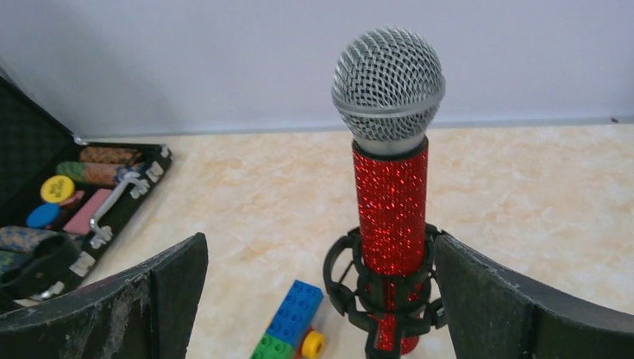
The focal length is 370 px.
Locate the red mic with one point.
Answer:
(389,198)

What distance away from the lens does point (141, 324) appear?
0.312ft

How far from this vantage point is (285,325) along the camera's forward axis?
0.367 meters

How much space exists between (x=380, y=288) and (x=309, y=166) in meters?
0.388

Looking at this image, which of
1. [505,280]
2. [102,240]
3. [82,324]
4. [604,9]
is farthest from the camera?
[102,240]

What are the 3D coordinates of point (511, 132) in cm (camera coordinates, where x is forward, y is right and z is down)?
(55.3, 29.3, -7.1)

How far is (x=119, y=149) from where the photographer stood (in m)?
0.680

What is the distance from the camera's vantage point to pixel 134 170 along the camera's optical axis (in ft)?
2.111

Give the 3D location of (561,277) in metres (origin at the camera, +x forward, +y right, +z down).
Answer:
(0.384, 0.263, 0.105)

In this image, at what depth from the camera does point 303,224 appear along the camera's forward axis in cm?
51.6

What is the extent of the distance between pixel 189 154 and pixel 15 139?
0.297m

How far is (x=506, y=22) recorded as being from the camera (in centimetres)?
49.7

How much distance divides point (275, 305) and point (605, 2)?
1.803 feet

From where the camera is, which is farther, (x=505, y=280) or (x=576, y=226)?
(x=576, y=226)

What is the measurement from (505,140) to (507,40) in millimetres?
139

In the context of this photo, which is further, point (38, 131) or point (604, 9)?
point (38, 131)

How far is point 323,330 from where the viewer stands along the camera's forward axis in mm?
403

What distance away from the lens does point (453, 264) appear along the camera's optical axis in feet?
0.407
